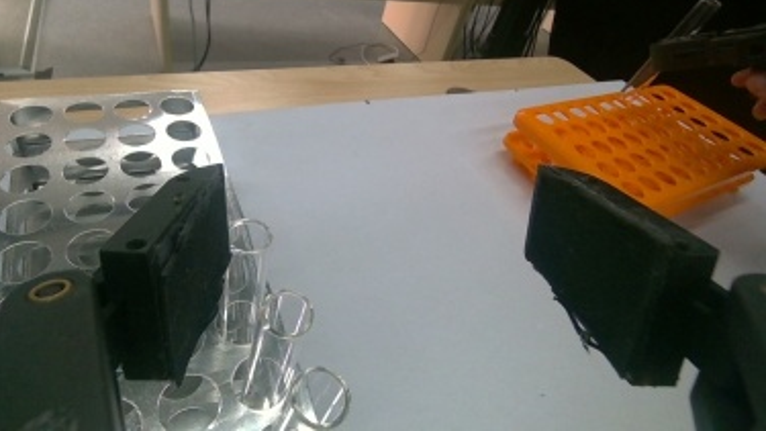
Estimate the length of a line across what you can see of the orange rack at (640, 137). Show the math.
True size ≈ 20.6 cm
Edges: (523, 110), (751, 174)
Size in the image = √((751 - 523)² + (174 - 110)²) = 237 px
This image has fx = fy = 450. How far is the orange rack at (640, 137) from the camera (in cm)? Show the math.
Distance from the camera = focal length × true size / size in the image = 450 × 20.6 / 237 = 39.1 cm
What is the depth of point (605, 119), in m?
0.397
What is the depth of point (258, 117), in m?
0.382
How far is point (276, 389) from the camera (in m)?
0.149
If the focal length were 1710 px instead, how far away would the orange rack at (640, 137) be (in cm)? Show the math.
Distance from the camera = focal length × true size / size in the image = 1710 × 20.6 / 237 = 148.6 cm
